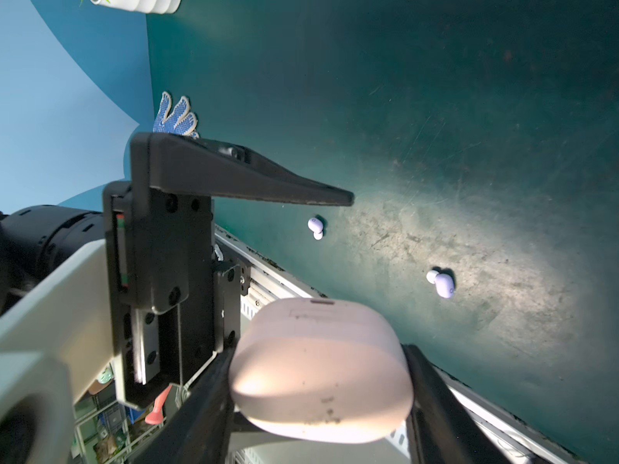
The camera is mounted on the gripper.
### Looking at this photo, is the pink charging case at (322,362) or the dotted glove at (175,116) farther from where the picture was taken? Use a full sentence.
Of the pink charging case at (322,362) and the dotted glove at (175,116), the camera is farther from the dotted glove.

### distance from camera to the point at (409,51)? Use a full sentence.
The distance between the lens and the point at (409,51) is 23.2 centimeters.

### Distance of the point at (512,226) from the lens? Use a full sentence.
The range from the camera to the point at (512,226) is 21.9 centimeters.

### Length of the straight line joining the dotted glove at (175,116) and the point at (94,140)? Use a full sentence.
The segment joining the dotted glove at (175,116) and the point at (94,140) has a length of 21.3 centimeters.

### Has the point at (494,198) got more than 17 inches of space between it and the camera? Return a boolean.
False

